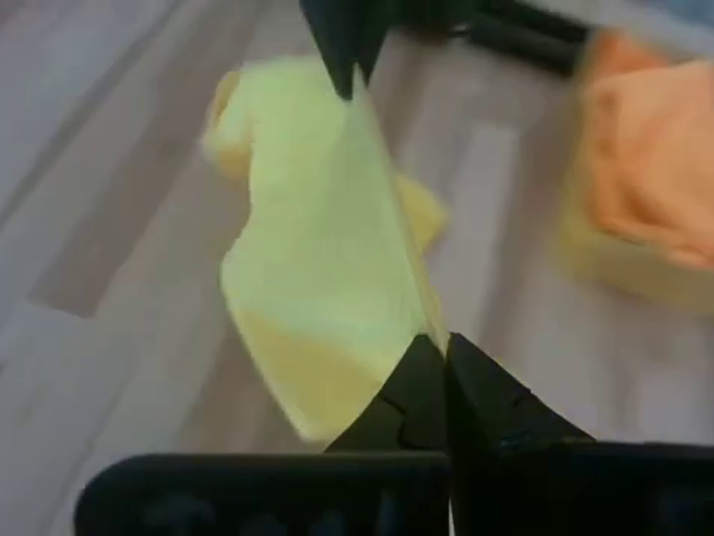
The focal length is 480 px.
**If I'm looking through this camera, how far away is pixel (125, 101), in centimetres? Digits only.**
41.6

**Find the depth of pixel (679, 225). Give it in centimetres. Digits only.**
35.0

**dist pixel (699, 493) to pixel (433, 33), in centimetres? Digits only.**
53.7

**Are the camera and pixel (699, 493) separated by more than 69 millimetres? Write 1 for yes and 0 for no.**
0

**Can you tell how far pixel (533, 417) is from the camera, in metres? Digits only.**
0.066

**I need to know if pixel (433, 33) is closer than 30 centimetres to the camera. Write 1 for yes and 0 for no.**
0

